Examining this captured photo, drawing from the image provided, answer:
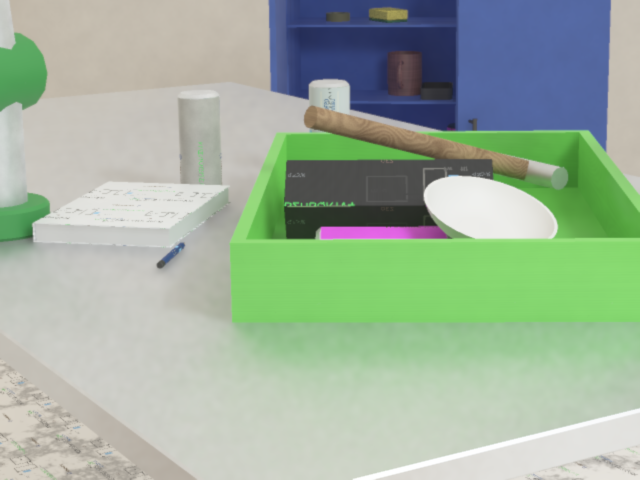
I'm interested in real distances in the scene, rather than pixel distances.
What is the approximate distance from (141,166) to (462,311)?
872mm

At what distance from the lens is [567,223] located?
5.675 feet

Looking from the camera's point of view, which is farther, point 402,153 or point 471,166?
point 402,153

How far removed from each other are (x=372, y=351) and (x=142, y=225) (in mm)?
465

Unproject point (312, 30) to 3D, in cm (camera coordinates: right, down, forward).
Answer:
(-1.9, -52.8, 378.5)

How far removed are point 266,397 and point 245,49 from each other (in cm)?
413.2

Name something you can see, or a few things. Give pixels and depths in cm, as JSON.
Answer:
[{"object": "bowl", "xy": [486, 210], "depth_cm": 152.5}, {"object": "hammer", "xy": [432, 146], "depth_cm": 169.6}]

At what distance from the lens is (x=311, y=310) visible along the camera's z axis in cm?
136.8

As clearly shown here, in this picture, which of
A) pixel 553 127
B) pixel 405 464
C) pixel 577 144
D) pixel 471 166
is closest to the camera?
pixel 405 464

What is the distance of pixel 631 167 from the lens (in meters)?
5.132

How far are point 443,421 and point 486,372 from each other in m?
0.120

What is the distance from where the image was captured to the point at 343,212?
1571 millimetres

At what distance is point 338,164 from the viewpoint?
1602 mm

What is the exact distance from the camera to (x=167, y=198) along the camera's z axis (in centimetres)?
180.5

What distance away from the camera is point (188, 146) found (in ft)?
6.173

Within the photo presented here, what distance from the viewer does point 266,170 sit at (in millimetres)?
1690

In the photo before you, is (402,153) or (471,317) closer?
(471,317)

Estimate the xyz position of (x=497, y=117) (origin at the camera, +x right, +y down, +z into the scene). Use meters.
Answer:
(0.407, -0.281, 3.442)
